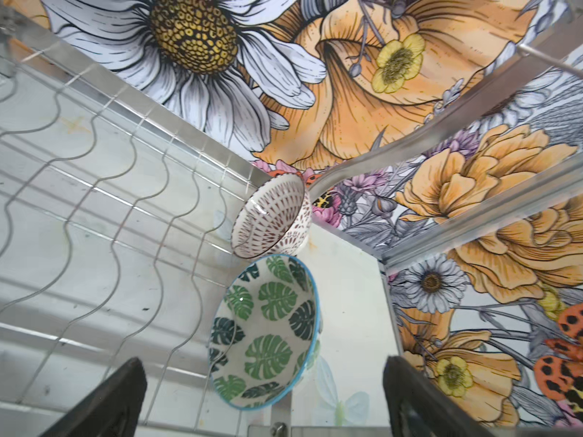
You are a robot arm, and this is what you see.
[request] Horizontal alignment with the lattice bowl seen at (274, 223) requires moving which way, left or right?
[reply] Pretty sure it's right.
[request] How far forward of the tool tip is the lattice bowl seen at (274, 223), along the tool axis (cm)? Roughly is fine.
[reply] Around 24 centimeters forward.
